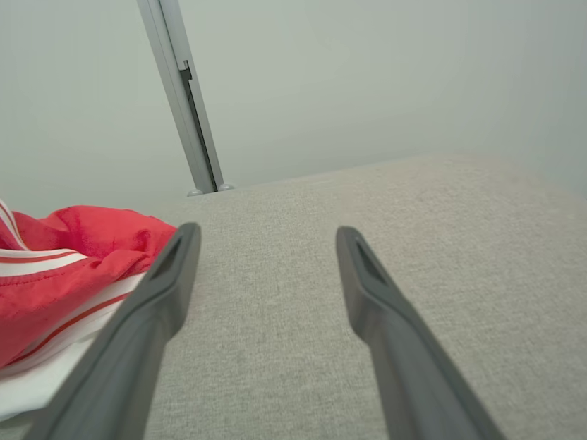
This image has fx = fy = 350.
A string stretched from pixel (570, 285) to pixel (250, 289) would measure 22.3cm.
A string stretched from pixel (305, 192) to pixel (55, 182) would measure 60.4cm.
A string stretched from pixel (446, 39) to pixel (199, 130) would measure 49.8cm.
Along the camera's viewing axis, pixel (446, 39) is 63.6cm out.
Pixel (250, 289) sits 26.5cm from the camera.
